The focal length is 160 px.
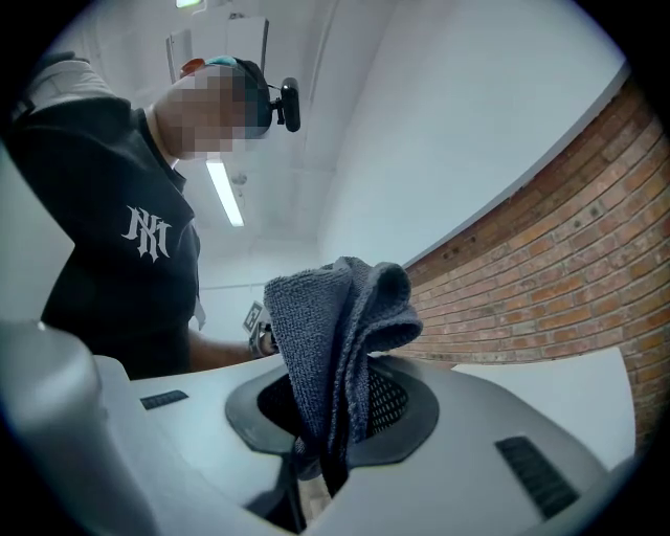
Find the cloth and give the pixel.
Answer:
(339, 335)

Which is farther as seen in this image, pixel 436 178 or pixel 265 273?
pixel 265 273

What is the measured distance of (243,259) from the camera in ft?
8.871

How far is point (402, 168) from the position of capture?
2.852ft

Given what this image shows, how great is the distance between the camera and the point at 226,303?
93.04 inches

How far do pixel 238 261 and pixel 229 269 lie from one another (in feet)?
0.708

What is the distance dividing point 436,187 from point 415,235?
28.6cm

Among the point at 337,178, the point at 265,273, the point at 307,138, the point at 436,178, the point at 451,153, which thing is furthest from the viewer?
the point at 265,273

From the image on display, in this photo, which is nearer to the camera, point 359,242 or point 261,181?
point 359,242

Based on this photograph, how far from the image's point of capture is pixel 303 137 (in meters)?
1.491

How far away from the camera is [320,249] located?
297.2cm

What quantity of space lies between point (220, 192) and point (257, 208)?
814 millimetres

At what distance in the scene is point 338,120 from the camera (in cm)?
136.3

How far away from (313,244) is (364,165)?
215.8 cm

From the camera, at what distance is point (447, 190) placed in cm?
61.5

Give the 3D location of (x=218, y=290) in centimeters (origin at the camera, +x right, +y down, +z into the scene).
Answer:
(-201.4, 37.3, 238.0)

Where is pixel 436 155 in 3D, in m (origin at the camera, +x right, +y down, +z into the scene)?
(0.520, -0.583, 0.628)

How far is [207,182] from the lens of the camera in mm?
1728
